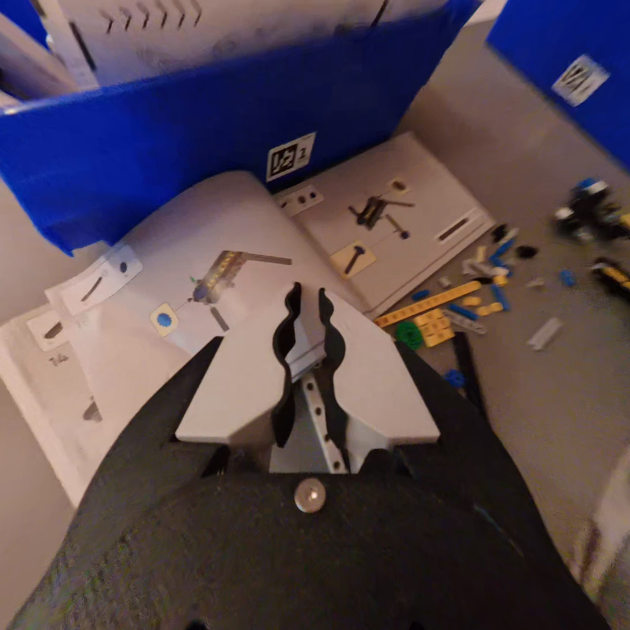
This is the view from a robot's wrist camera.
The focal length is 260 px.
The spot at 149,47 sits 3.8in from the camera.
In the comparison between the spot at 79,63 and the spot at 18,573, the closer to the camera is the spot at 79,63.
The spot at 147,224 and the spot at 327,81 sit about 5.3in from each other.
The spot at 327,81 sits 6.0in from the camera.
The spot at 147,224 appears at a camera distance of 6.2in.
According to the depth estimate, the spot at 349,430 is 2.8in from the camera.
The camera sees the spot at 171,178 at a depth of 5.6in.
